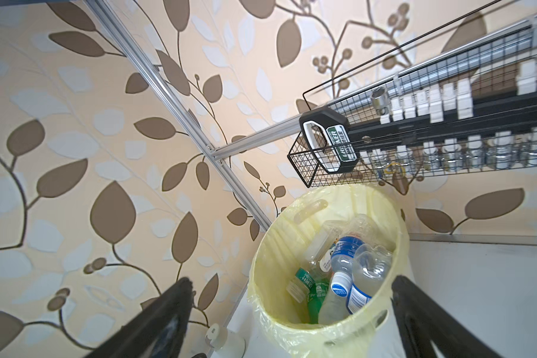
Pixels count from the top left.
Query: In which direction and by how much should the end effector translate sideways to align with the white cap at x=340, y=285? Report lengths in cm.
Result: Right 8.2 cm
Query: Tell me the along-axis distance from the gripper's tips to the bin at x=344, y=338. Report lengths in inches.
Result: 2.7 in
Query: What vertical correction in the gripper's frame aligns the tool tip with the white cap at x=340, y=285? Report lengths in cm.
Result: Down 21.6 cm
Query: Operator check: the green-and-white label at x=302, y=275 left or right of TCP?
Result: Right
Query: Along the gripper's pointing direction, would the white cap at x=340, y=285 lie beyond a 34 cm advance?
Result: Nope
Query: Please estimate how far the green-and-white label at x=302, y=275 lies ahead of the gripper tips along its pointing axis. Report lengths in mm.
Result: 245 mm
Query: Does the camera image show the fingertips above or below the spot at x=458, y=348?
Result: Above
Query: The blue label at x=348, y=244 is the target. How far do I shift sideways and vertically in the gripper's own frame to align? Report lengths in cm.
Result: Right 10.3 cm, down 17.7 cm
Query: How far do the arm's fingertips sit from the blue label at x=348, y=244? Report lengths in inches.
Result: 11.6 in
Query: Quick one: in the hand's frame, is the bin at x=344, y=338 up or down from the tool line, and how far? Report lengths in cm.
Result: Down 17.8 cm
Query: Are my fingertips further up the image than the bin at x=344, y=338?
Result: Yep
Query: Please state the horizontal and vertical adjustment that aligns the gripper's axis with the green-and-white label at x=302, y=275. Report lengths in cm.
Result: Right 2.5 cm, down 29.7 cm
